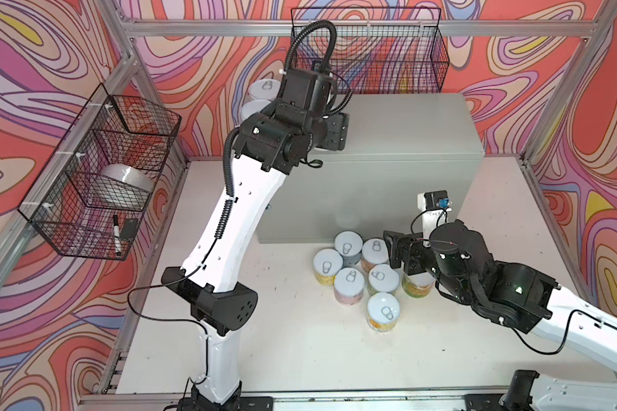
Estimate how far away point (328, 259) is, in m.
0.92
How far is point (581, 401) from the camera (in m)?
0.56
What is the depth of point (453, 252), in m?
0.49
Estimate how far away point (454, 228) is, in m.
0.52
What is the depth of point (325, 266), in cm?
91.3
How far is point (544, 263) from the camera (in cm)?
99.1
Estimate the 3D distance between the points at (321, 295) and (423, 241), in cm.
41.1
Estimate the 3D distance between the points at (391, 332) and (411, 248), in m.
0.36
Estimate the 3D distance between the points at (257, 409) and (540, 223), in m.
0.91
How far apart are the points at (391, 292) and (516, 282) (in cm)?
41.1
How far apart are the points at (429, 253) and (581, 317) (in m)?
0.22
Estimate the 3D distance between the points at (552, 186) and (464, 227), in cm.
82.8
